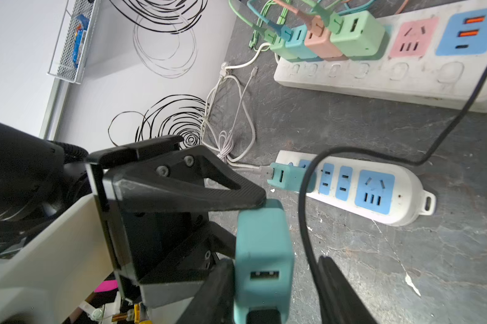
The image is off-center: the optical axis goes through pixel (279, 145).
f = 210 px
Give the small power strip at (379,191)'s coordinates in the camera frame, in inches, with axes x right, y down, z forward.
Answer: (3.8, 1.5, 7.5)
